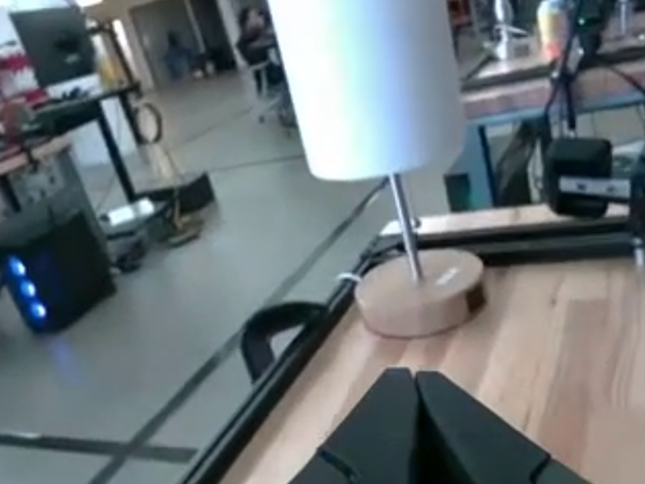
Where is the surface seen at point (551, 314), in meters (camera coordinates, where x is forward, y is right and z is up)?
(0.623, 0.220, -0.070)

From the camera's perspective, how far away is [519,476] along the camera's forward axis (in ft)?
0.221

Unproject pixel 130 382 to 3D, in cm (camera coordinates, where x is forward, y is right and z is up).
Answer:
(270.7, -78.4, -57.6)

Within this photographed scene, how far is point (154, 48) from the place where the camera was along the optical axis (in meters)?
5.652

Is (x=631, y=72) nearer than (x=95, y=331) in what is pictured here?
Yes

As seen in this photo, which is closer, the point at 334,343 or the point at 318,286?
the point at 334,343

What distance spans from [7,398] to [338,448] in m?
3.201

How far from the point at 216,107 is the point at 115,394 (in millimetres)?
3694

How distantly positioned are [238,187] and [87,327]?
2.055m

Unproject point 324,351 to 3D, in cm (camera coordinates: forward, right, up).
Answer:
(67.7, 0.3, -11.3)

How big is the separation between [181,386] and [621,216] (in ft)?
6.939

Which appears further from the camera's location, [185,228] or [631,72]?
[185,228]

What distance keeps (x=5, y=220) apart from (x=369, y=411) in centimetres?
389.6

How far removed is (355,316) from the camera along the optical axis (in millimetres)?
732

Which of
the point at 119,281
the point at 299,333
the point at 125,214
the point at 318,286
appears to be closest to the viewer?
the point at 299,333

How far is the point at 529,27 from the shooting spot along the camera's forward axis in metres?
2.125

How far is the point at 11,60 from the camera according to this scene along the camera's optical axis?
434.4 cm

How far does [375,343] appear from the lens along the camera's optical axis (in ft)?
2.187

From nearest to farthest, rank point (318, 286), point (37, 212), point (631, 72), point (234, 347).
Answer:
point (631, 72), point (234, 347), point (318, 286), point (37, 212)

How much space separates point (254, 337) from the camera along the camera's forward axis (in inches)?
27.46

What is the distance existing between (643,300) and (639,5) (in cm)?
139.0

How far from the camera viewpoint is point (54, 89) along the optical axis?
4143 millimetres

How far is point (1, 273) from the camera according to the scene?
3438 millimetres
